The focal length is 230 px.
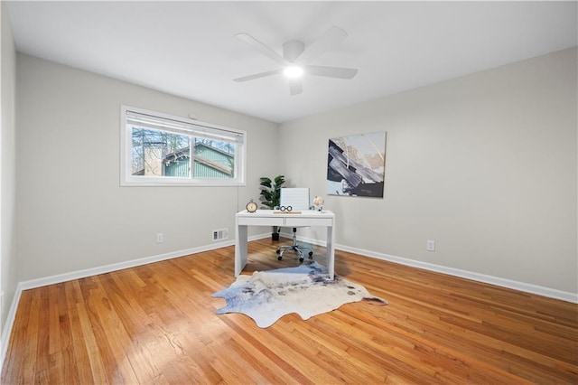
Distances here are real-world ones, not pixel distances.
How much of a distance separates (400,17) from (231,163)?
3.33 metres

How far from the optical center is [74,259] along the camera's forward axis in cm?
266

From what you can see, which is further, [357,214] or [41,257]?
[357,214]

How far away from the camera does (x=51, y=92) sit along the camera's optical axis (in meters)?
2.50

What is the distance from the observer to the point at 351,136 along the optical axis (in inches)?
149

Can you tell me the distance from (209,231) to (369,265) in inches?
101

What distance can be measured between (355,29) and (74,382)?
3.07 m

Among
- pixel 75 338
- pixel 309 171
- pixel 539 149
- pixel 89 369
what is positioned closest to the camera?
pixel 89 369

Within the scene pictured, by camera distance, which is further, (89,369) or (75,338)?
(75,338)

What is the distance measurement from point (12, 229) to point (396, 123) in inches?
173

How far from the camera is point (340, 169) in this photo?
154 inches

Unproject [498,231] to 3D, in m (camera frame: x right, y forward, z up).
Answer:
(2.33, 2.58, -0.44)

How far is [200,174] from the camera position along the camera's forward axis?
3.93 meters

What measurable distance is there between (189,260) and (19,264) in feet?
5.42

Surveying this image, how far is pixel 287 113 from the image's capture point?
14.1 ft

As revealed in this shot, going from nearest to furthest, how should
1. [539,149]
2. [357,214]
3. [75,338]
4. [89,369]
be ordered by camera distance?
[89,369] < [75,338] < [539,149] < [357,214]

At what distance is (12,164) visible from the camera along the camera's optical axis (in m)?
2.05

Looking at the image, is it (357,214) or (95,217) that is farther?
(357,214)

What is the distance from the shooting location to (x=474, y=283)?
2.65m

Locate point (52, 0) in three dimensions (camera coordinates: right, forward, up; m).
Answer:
(-1.70, 1.67, 1.38)

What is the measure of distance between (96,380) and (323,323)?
1.49 m

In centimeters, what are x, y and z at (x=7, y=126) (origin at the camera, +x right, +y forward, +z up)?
(-217, 179, 51)

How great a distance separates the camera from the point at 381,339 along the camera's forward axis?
1692 mm
